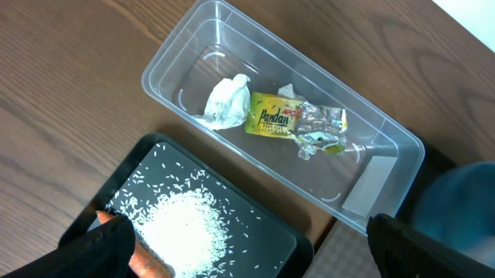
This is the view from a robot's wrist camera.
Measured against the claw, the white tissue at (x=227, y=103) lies left.
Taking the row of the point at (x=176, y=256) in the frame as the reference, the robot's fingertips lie above it.
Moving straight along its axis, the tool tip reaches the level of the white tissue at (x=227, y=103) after 0.24 m.
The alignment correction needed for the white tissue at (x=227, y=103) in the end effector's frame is 0.03 m to the left and 0.03 m down.
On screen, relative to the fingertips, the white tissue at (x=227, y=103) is higher.
